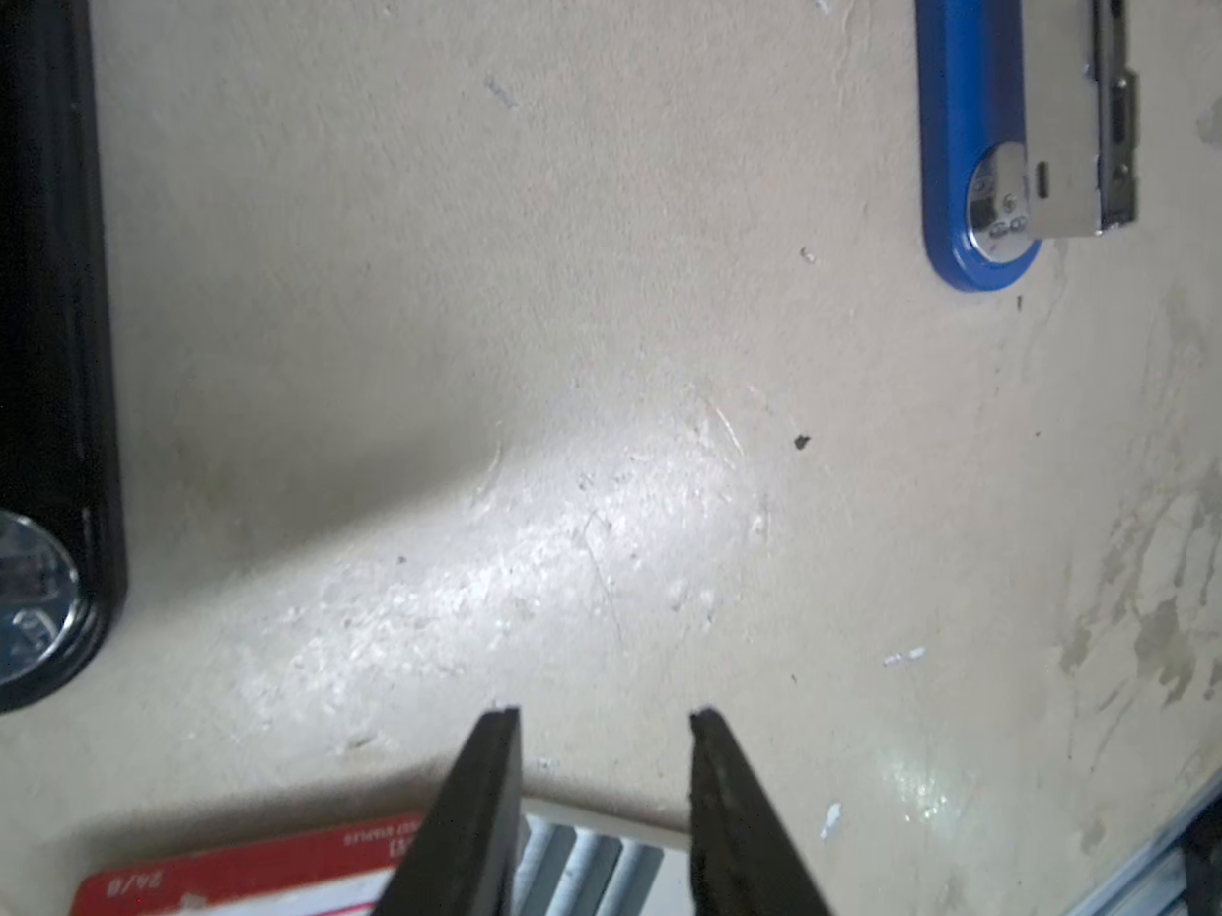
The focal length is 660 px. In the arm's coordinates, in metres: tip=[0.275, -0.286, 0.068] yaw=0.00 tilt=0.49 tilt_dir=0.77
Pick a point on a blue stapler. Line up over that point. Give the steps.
Blue stapler: pixel (1029, 88)
Where the gripper would land: (502, 588)
Gap right in the picture ≈ 0.119 m
Gap up in the picture ≈ 0.103 m
Picture right, in the arm's axes = (cos(yaw), sin(yaw)) = (cos(0.00), sin(0.00)) = (1.000, 0.000)
Picture up, in the arm's axes = (-sin(yaw), cos(yaw)) = (0.000, 1.000)
Move = gap right * picture right + gap up * picture up = 0.119 * (1.000, 0.000) + 0.103 * (0.000, 1.000) = (0.119, 0.103) m
Goal = tip + move = (0.275, -0.286) + (0.119, 0.103) = (0.394, -0.183) m
Distance to move = sqrt(0.119^2 + 0.103^2) = 0.157 m
Lined up to begin with (within 0.02 m)? 0.157 >= 0.02, so no
